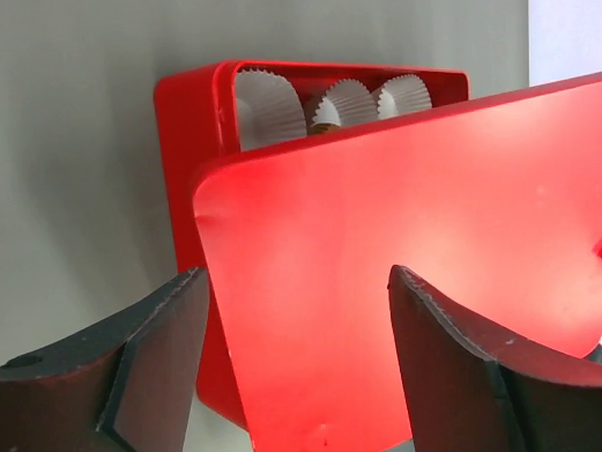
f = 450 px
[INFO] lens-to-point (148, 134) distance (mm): 235
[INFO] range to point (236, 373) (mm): 172
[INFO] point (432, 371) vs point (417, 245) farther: point (417, 245)
